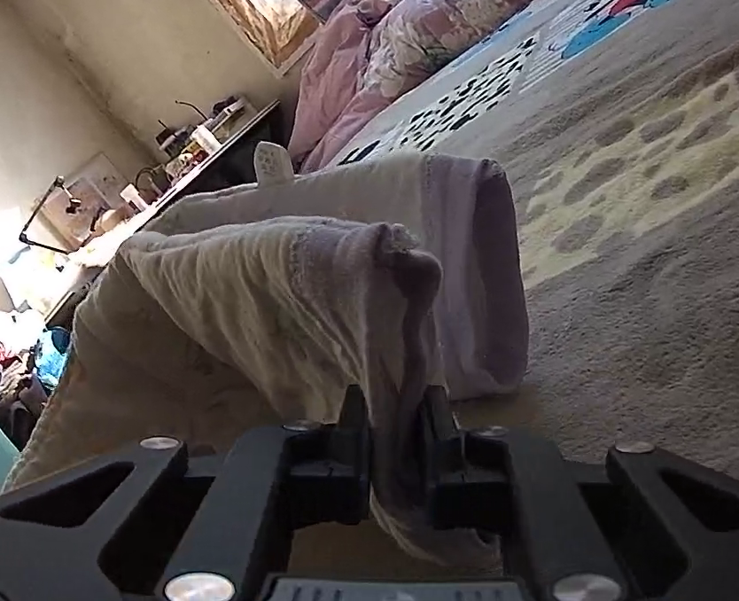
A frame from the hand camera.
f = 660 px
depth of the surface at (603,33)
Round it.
57 centimetres.
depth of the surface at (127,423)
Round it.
20 centimetres.
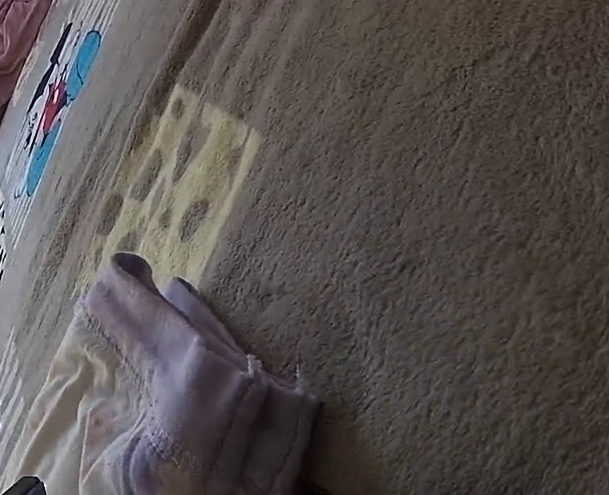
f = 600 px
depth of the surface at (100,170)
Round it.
35 centimetres.
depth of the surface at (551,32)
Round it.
12 centimetres.
